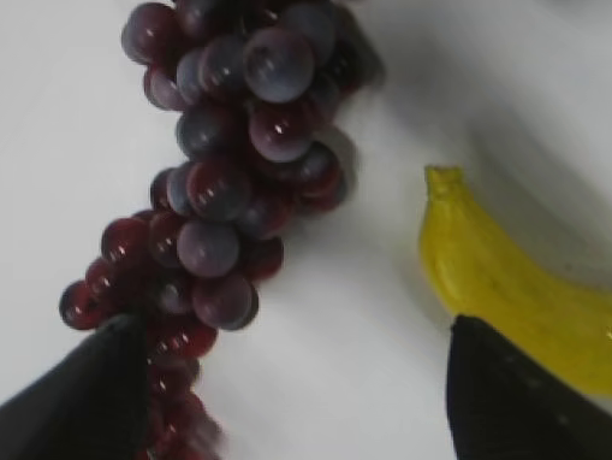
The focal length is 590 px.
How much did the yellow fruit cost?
I can't tell its price from the photo.
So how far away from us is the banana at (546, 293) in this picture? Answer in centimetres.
about 20.1 centimeters
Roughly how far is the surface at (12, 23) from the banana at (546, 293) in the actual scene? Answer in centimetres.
about 22.2 centimeters
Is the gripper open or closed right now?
It is open, with a wide gap between its two fingers.
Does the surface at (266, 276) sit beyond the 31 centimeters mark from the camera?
no
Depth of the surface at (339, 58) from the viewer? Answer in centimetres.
about 18.4 centimeters
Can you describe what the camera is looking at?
A bunch of dark red and purple grapes runs down the left side of a pale surface, and a yellow banana lies on the right, partly cut off by the edge of the view. Two dark, blurry gripper fingers show at the bottom corners. Soft shadows fall across the surface toward the upper right.
